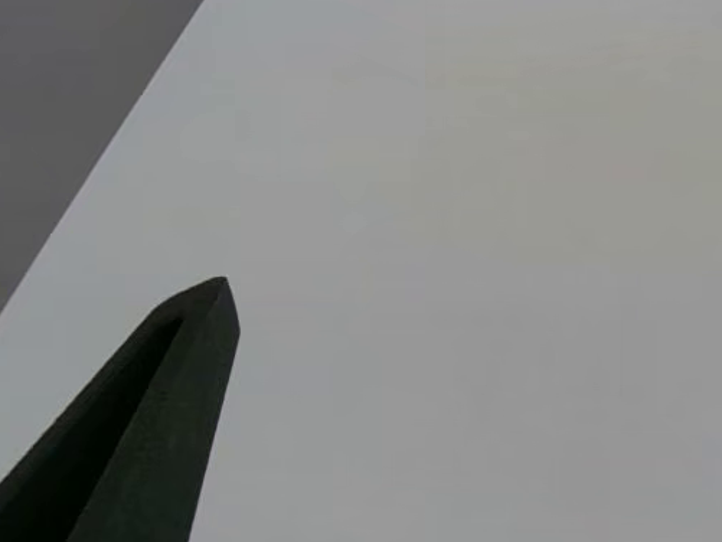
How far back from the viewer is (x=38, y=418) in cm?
37.9

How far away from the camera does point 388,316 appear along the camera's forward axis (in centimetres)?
39.9

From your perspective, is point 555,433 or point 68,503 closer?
point 68,503

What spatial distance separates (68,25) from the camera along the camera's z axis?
2.769 ft

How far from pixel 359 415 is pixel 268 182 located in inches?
6.44

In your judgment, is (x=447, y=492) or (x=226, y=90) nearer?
(x=447, y=492)

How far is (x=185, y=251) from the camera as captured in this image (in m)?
0.45

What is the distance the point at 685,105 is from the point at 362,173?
180 mm

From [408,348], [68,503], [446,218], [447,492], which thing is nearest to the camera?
[68,503]

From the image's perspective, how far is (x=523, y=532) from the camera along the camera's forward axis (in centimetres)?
31.0

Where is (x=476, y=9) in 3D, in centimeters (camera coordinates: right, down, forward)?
(7.5, -16.5, 59.8)

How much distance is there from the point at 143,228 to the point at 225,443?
14.3 cm

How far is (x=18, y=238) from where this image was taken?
1044 mm

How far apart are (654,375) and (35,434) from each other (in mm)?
238

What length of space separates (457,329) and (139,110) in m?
0.25

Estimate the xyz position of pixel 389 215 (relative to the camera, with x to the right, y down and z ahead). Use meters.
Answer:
(0.016, -0.026, 0.451)

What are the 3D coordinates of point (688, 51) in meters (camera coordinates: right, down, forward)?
(0.194, -0.131, 0.538)

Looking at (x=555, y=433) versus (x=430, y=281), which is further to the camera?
(x=430, y=281)

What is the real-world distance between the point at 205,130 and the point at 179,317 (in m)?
0.42

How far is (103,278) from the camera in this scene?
43.9 centimetres

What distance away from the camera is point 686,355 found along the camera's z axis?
1.177ft

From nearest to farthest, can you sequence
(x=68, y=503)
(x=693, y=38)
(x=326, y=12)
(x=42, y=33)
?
(x=68, y=503)
(x=693, y=38)
(x=326, y=12)
(x=42, y=33)

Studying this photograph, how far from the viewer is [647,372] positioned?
1.165 feet
